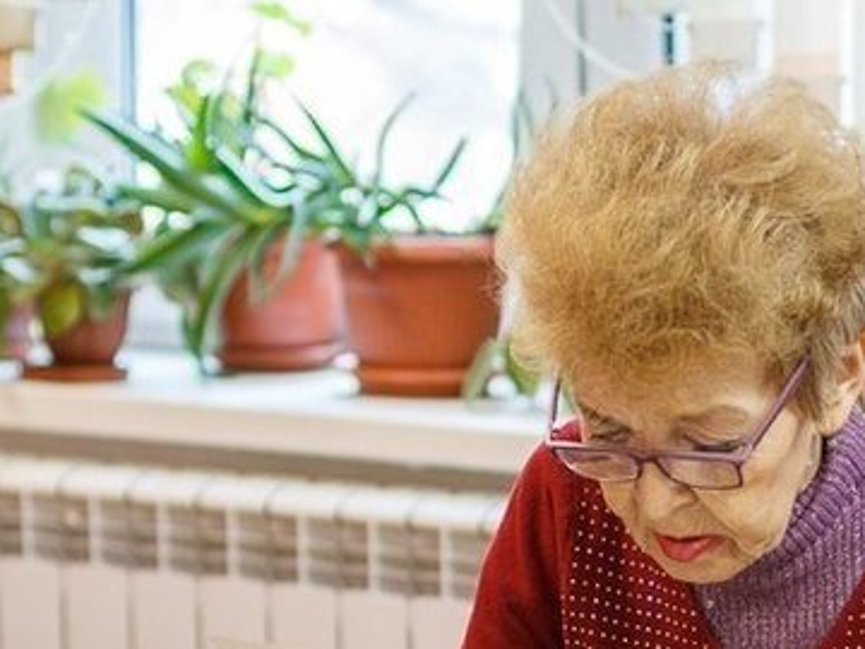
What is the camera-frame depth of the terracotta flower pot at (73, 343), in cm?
331.4
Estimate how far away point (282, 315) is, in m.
3.301
